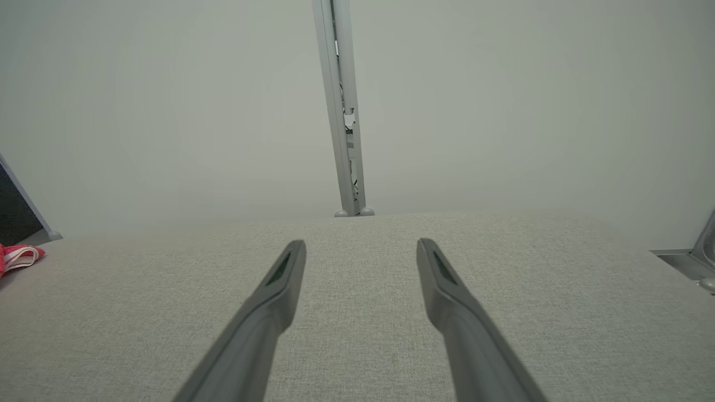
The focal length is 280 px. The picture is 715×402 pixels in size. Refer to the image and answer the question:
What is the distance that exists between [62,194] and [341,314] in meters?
1.028

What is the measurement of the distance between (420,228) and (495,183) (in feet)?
1.347

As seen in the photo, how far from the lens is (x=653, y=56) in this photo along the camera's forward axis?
53.2 cm

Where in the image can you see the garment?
(19, 257)

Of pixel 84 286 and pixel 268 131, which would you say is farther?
pixel 268 131

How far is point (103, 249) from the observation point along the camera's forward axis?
44.2 centimetres

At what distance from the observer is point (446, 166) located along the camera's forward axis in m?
0.693

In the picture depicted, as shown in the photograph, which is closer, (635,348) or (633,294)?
(635,348)

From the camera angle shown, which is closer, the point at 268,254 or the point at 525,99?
the point at 268,254

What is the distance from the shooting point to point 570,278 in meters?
0.284

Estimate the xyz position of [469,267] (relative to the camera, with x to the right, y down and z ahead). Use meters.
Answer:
(0.127, 0.050, 0.309)

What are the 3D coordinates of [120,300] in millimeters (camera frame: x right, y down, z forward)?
(-273, 88, 311)

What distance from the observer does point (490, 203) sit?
72.7cm

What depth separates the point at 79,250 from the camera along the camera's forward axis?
448mm

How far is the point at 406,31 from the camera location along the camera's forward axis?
0.559 m

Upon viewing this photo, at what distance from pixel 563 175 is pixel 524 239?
1.509 feet

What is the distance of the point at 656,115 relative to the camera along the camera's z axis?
1.919 ft

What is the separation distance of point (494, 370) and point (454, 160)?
0.687 metres
